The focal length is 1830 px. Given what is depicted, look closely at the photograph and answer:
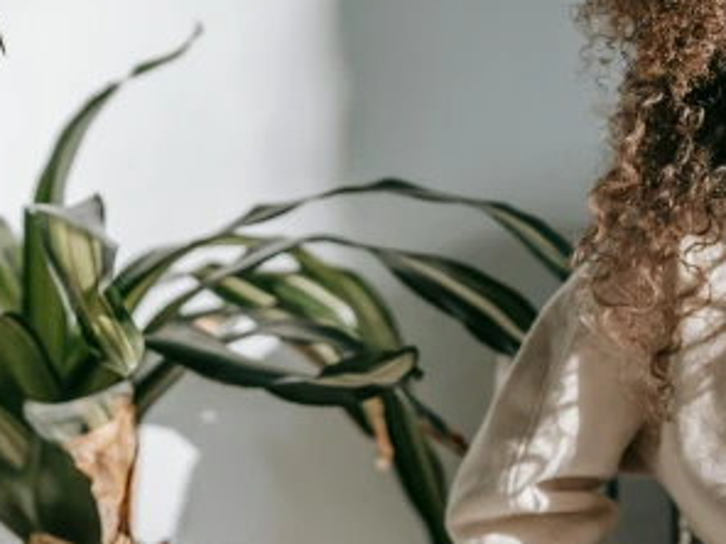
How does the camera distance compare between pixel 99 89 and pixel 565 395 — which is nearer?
pixel 565 395

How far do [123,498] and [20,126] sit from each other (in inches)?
18.2

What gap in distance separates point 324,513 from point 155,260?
0.38 m

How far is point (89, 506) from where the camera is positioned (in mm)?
1363

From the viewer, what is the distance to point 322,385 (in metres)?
1.23

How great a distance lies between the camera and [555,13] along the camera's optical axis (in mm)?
1555

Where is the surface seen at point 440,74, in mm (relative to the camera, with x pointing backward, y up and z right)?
(-1571, 170, 66)

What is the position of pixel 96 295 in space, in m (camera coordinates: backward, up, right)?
(-1.26, -0.01, -0.18)

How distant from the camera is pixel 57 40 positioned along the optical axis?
1595 mm

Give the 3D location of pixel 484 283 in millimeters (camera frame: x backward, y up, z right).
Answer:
(-1409, -9, 93)

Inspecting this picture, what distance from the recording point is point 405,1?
5.14ft

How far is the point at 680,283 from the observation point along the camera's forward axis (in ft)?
3.38

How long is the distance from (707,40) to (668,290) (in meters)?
0.15

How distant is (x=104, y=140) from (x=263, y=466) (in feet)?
1.03

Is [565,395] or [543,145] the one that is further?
[543,145]

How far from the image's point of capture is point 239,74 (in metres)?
1.59

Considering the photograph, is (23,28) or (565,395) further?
(23,28)

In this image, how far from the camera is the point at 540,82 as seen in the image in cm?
156

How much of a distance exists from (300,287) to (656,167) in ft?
1.45

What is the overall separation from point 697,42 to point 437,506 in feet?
1.74

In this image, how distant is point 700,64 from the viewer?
3.28 ft
